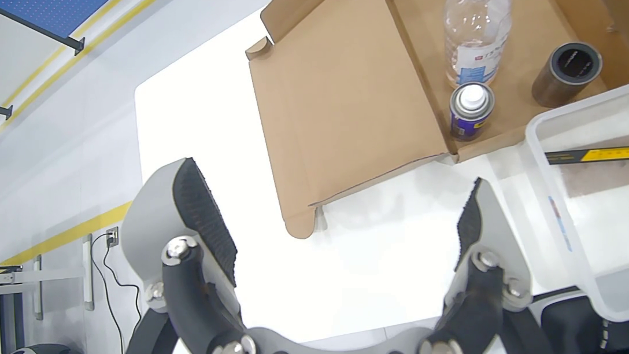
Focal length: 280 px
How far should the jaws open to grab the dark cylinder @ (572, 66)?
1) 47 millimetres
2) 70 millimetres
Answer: 1
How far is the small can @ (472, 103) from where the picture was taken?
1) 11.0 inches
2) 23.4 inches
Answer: 1
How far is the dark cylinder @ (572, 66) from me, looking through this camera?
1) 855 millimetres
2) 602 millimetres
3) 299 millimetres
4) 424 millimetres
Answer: 3
